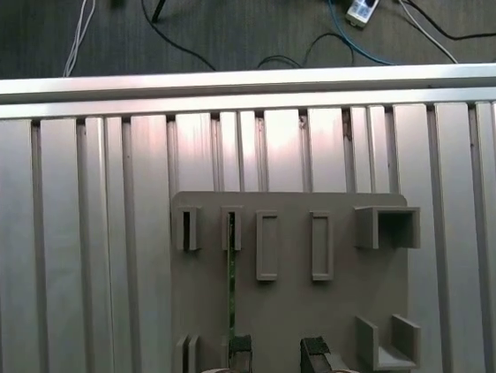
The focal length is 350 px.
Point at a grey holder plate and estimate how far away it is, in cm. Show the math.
Location: (321, 256)
Edge pixels: (172, 307), (406, 307)
Size in the image = 406 - 172 = 234 px
Actual size ≈ 20.4 cm
Distance from the camera = focal length · actual size / size in the image = 350 · 20.4 / 234 = 30.5 cm
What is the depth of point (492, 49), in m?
1.212
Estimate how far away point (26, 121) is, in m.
0.307
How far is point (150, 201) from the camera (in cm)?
30.9
